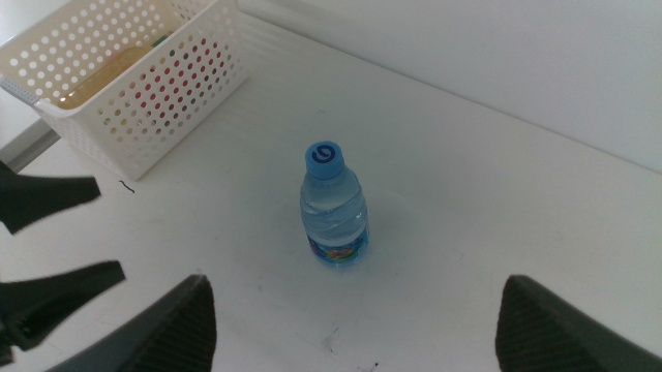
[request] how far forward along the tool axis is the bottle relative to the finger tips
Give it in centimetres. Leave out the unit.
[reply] 28
